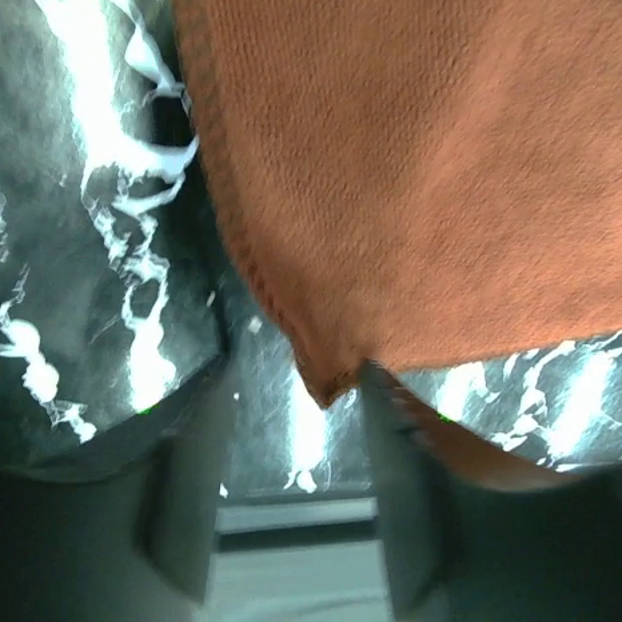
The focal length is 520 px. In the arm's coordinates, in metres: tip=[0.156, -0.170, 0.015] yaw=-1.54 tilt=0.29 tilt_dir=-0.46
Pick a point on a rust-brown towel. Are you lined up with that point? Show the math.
Rust-brown towel: pixel (459, 171)
Spot straight below the gripper: (297, 374)
Gap right in the picture ≈ 0.039 m
Gap up in the picture ≈ 0.057 m
Picture right, in the arm's axes = (cos(yaw), sin(yaw)) = (cos(-1.54), sin(-1.54)) = (0.031, -1.000)
Picture up, in the arm's axes = (-sin(yaw), cos(yaw)) = (1.000, 0.031)
Move = gap right · picture right + gap up · picture up = 0.039 · (0.031, -1.000) + 0.057 · (1.000, 0.031) = (0.058, -0.037) m
Goal = tip + move = (0.156, -0.170) + (0.058, -0.037) = (0.214, -0.207) m
Distance to move = √(0.058² + (-0.037)²) = 0.069 m
Lined up (within 0.02 m)? 0.069 ≥ 0.02, so no
